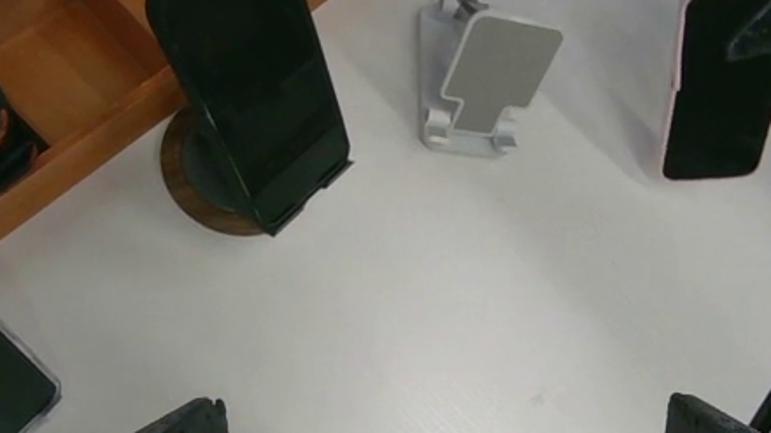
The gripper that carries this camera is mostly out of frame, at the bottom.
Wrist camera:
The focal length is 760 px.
Q1. how much do we shift the wrist sideways to center the fingers on the black phone located at 225,4
No need to be exact.
A1. It's 0.10m to the left.

Q2. What's the camera's distance to the black phone located at 225,4? No need to be exact.
A2. It's 0.33m away.

